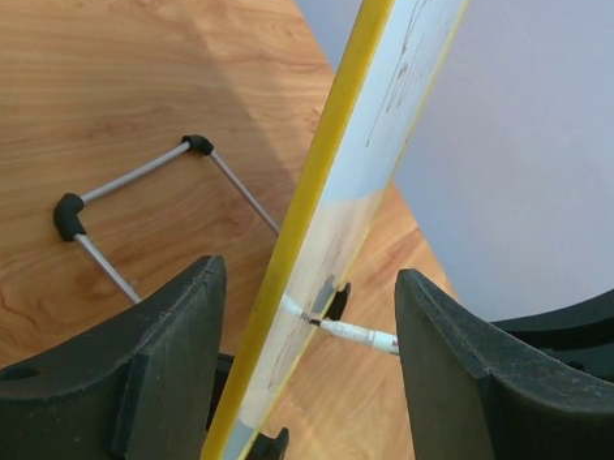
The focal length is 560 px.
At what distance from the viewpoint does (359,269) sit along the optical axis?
0.54 m

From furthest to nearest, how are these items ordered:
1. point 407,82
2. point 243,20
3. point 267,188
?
point 243,20, point 267,188, point 407,82

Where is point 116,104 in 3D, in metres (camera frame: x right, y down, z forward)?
(-0.117, -0.077, 0.344)

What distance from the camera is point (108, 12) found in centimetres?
37.8

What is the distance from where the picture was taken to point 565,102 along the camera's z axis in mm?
724

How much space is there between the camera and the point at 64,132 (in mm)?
298

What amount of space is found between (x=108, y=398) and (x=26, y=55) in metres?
0.29

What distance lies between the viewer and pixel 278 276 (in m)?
0.15

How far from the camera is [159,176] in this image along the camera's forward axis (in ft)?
1.15

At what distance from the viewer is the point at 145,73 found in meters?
0.38

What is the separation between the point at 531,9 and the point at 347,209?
64.1cm

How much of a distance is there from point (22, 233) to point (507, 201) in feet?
2.19

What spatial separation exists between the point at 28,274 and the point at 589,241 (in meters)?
0.71

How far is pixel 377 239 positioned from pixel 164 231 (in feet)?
1.05

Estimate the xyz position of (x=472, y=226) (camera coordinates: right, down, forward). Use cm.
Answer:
(23.7, -0.6, 80.5)

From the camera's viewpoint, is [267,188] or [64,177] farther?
[267,188]

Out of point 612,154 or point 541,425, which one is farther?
point 612,154

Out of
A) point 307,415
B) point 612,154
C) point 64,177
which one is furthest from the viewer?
point 612,154

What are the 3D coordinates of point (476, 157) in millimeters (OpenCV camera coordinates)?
(237, -103, 781)

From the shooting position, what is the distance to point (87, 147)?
1.007 feet

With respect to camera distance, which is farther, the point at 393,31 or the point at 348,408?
the point at 348,408

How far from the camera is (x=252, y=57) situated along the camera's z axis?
55.2cm

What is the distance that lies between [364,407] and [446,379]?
1.171 feet
